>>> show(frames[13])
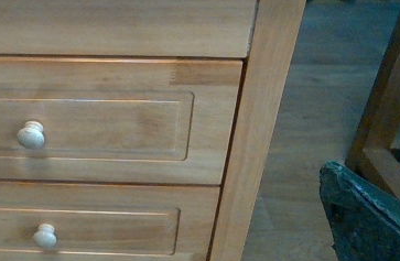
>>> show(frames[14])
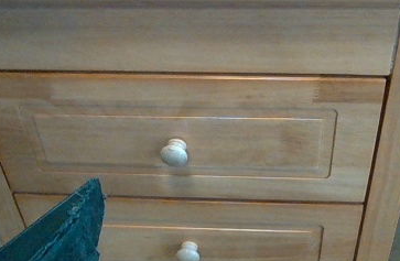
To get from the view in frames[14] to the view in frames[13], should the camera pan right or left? Right
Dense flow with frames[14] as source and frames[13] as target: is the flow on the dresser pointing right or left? Left
